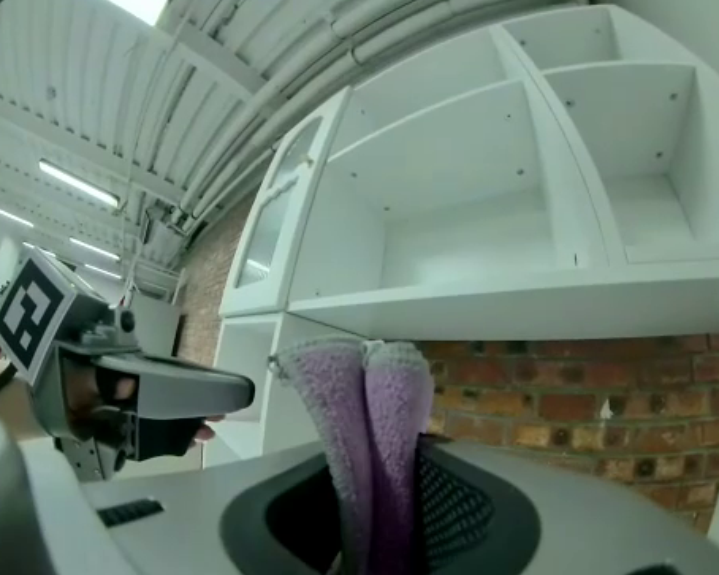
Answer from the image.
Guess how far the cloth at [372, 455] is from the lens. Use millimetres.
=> 75
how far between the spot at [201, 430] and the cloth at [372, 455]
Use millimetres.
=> 154
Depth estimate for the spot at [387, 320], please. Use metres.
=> 0.347
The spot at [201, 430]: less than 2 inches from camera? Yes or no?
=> no
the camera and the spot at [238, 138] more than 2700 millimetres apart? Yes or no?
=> no
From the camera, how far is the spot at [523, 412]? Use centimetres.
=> 35.4
